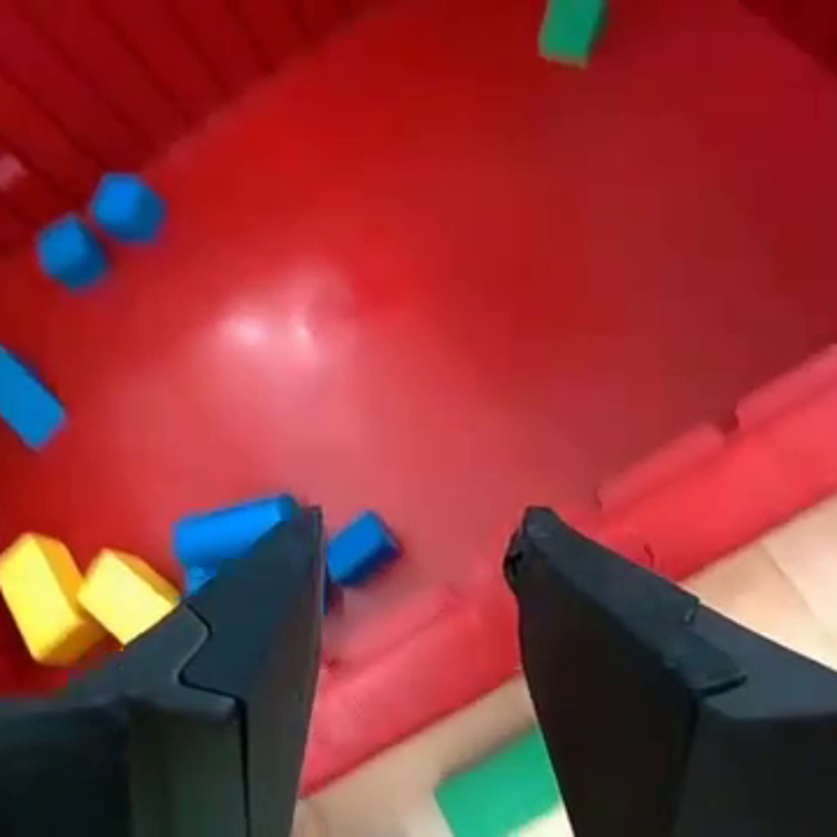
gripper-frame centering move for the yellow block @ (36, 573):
18.5 cm left, 16.7 cm down
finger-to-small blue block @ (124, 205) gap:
40.7 cm
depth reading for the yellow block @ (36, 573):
40.4 cm
